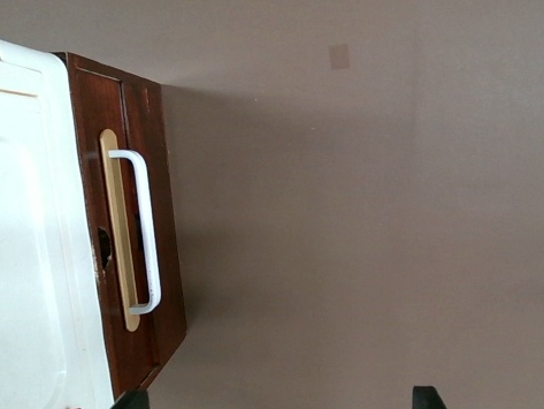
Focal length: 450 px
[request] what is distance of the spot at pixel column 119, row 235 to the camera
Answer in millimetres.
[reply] 454 mm
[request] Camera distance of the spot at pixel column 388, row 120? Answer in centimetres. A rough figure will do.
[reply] 54 cm
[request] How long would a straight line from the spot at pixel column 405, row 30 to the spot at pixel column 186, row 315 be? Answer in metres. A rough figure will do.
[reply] 0.46 m
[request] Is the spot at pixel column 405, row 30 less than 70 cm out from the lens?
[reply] yes
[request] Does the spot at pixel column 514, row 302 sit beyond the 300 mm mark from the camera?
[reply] yes
